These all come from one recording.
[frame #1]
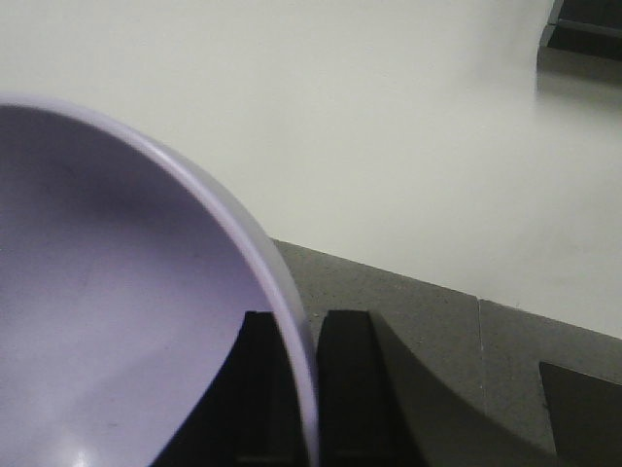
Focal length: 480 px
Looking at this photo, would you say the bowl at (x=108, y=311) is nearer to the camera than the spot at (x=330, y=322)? No.
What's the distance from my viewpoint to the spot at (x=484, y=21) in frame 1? 20.5 inches.
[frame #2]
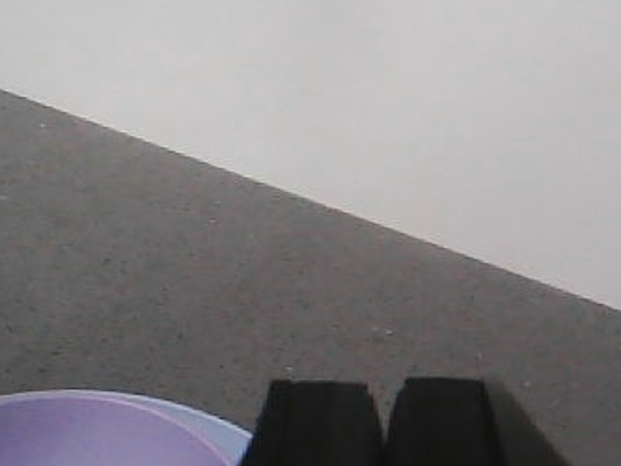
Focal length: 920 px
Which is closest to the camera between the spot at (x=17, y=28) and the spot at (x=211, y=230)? The spot at (x=211, y=230).
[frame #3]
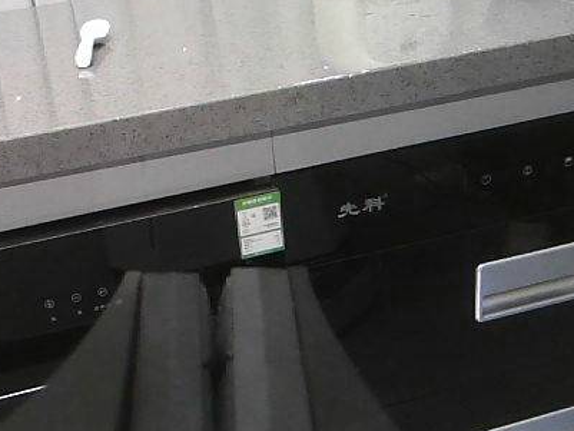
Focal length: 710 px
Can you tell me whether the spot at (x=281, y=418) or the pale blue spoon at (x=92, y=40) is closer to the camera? The spot at (x=281, y=418).
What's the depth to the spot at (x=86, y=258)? 25.3 inches.
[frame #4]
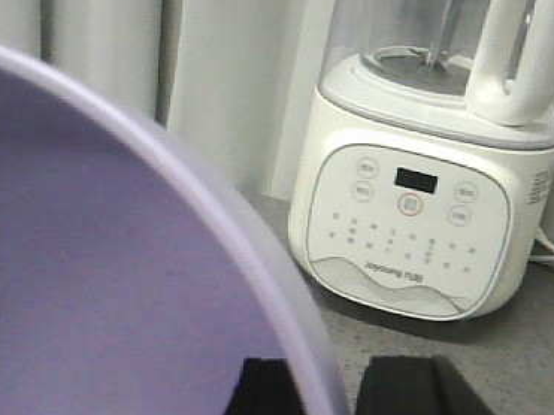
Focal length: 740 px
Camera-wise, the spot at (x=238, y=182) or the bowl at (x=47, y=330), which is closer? The bowl at (x=47, y=330).
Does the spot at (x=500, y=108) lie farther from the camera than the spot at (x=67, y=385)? Yes.
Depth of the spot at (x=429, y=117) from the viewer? 20.6 inches.
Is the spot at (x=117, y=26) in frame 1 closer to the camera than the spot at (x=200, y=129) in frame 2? Yes.
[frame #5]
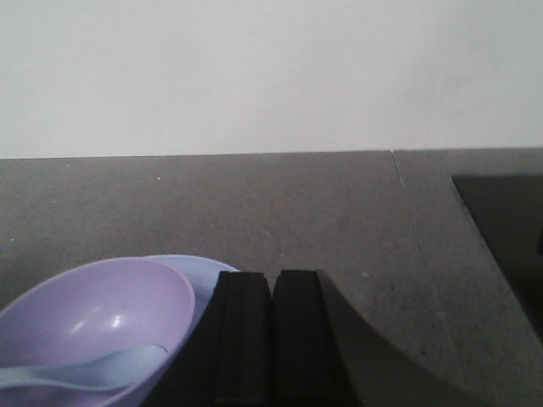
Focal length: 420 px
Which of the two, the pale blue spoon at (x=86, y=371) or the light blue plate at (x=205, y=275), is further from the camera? The light blue plate.
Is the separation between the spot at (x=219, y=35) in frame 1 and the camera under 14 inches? No.
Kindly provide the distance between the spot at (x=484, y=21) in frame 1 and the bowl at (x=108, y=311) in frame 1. 19.6 inches.
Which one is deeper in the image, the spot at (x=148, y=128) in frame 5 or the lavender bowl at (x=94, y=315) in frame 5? The spot at (x=148, y=128) in frame 5.
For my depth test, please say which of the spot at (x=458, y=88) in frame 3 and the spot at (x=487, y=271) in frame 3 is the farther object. The spot at (x=487, y=271) in frame 3.
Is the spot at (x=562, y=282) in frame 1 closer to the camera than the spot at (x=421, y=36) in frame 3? Yes.
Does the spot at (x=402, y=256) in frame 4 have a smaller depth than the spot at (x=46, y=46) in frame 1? Yes.
